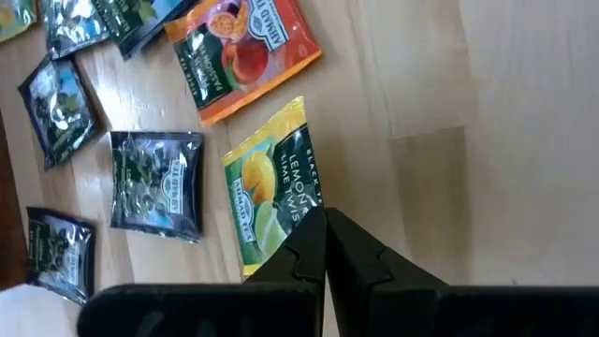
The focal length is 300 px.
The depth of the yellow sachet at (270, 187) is 5.0 in.
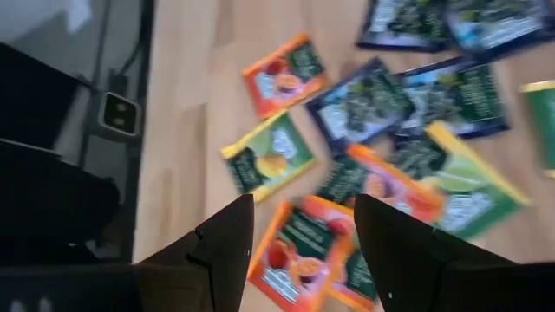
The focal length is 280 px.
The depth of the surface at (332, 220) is 8.4 in.
